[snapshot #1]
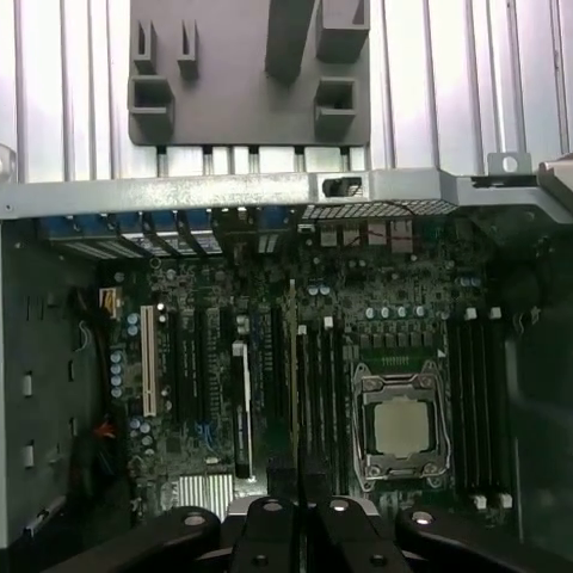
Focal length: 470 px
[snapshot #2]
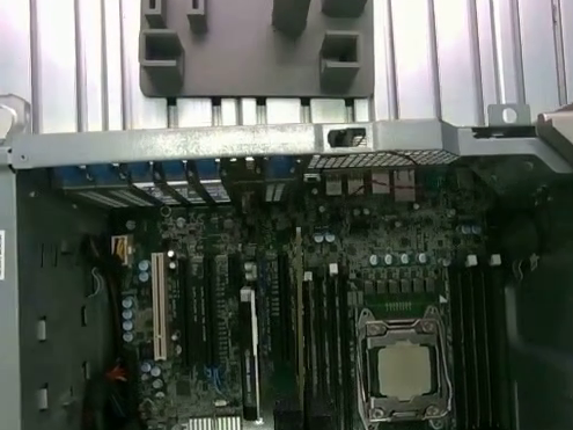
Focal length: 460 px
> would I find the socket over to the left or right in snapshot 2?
Right.
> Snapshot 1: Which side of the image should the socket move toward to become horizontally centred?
Left.
